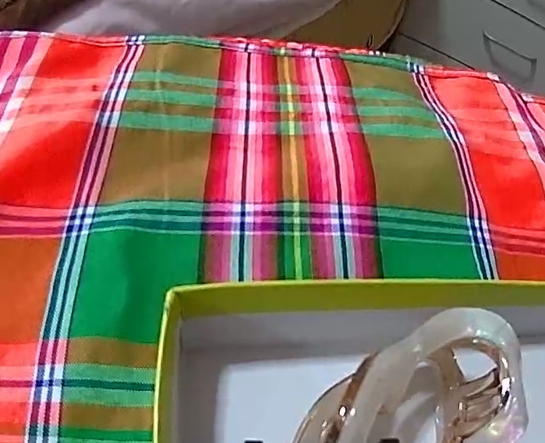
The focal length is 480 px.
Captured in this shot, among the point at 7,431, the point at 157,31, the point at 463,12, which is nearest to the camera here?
the point at 7,431

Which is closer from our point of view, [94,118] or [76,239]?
[76,239]

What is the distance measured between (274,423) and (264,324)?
0.030m

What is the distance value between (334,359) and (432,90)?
179 mm

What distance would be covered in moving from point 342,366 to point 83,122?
0.150 m

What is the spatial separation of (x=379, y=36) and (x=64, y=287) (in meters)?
0.778

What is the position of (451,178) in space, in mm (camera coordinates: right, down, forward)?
(78, -22, 204)

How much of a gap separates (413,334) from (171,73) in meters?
0.177

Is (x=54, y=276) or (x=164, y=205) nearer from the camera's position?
(x=54, y=276)

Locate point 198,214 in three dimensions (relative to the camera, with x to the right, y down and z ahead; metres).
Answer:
(-0.028, -0.003, 0.179)

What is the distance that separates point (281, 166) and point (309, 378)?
0.300 ft

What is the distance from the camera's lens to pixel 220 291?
12.5 centimetres

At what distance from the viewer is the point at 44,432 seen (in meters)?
0.121

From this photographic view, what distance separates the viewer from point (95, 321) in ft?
0.478

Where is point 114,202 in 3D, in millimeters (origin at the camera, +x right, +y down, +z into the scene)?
(-60, -9, 178)

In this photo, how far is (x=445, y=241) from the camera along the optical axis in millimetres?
185

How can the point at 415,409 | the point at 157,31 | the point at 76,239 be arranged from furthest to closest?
the point at 157,31 → the point at 76,239 → the point at 415,409

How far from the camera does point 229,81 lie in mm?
234

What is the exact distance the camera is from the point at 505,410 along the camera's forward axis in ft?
0.341

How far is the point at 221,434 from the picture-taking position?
12.8 cm

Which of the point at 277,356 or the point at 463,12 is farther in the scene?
the point at 463,12

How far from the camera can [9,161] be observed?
18.0 cm

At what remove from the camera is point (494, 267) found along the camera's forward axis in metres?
0.183
